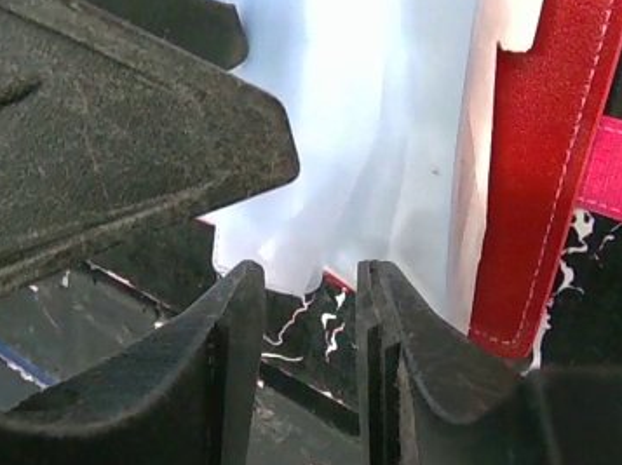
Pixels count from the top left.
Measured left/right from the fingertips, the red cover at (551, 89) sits 2.1 in to the right.
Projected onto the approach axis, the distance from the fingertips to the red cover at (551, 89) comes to 1.2 in.
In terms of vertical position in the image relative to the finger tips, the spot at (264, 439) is further down.
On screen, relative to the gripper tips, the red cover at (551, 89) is higher.
